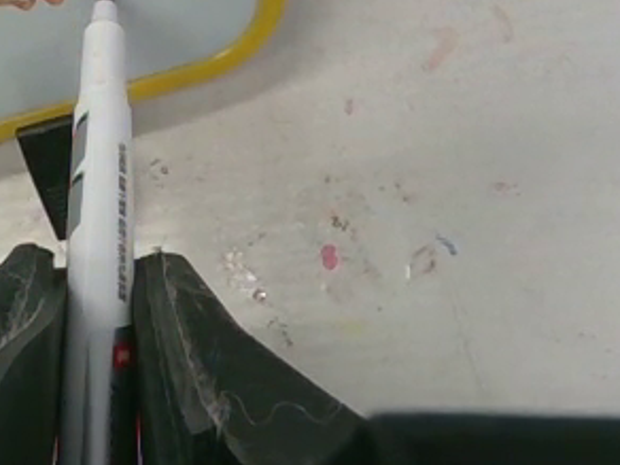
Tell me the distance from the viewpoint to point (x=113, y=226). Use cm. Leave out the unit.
13.2

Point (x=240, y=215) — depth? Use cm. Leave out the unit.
21.7

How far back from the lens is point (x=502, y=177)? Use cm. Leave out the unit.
21.9

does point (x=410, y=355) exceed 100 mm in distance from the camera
Yep.

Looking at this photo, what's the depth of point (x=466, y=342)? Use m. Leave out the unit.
0.214

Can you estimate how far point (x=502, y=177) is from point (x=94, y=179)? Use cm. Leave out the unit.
11.1

